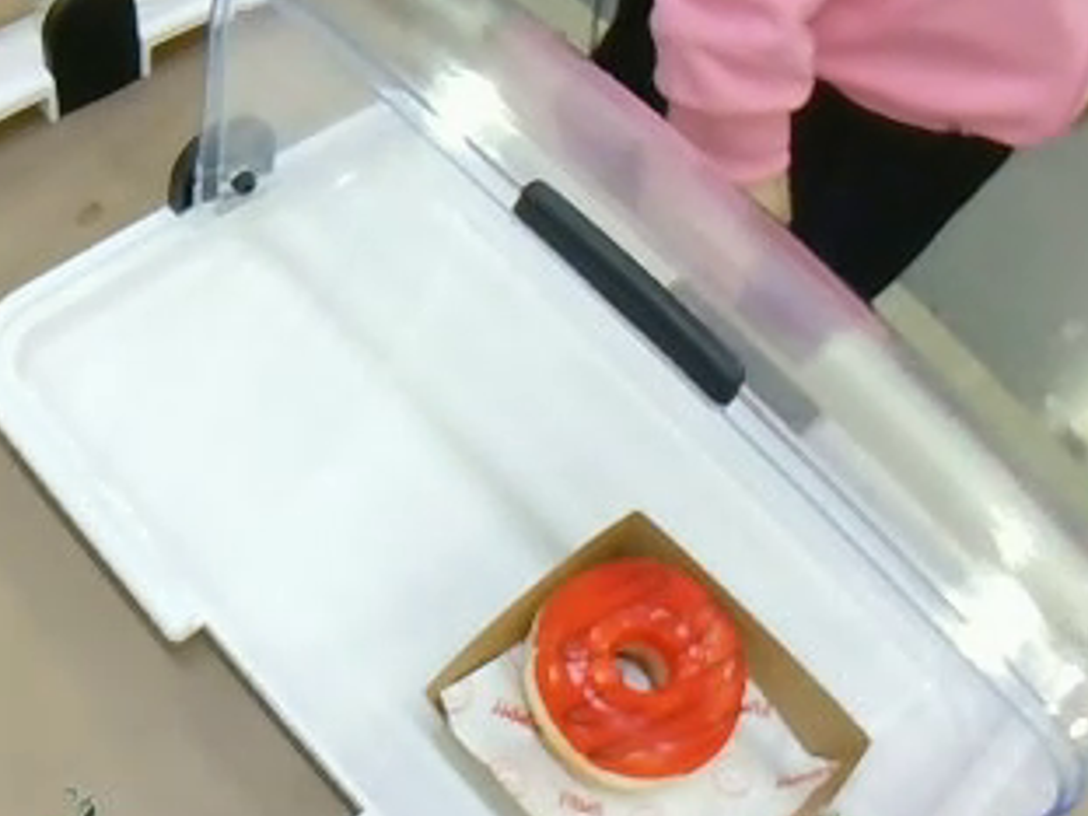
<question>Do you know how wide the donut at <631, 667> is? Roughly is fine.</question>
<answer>Somewhere near 9 cm.</answer>
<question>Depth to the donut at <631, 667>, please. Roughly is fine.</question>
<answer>Its depth is about 50 cm.</answer>
